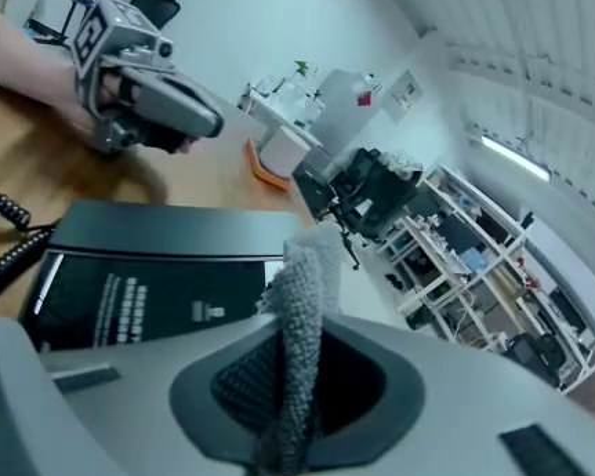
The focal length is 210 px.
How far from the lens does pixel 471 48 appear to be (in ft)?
4.482

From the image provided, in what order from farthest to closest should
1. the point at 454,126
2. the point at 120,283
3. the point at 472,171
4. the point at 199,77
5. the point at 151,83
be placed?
the point at 472,171 → the point at 454,126 → the point at 199,77 → the point at 151,83 → the point at 120,283

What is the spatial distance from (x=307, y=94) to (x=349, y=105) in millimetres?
874

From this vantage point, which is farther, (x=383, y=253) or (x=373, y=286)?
(x=383, y=253)

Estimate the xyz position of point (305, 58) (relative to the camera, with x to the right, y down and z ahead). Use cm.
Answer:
(7.8, -195.8, 179.0)

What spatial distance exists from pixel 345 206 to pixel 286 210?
1.679 metres

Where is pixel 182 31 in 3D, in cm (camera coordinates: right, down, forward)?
(-122.5, -206.6, 136.6)

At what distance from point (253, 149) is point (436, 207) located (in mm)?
3282

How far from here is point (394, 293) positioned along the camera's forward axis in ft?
8.362

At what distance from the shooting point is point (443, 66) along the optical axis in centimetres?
192.9

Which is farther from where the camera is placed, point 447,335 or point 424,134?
point 424,134

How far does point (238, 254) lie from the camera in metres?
0.139

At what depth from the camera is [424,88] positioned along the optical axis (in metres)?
2.143

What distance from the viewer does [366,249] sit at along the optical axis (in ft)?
9.656

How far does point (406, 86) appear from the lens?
82.87 inches

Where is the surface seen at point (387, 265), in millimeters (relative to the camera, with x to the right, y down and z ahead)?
(1352, 443, 3035)

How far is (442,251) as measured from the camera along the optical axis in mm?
2259

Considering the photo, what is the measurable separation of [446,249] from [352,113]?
6.739 ft

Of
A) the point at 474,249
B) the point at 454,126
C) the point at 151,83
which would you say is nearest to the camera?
the point at 151,83

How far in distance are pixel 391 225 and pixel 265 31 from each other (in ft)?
7.787

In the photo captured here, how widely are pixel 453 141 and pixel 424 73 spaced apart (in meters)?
1.351

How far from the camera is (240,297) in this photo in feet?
0.405

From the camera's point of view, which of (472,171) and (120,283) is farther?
(472,171)
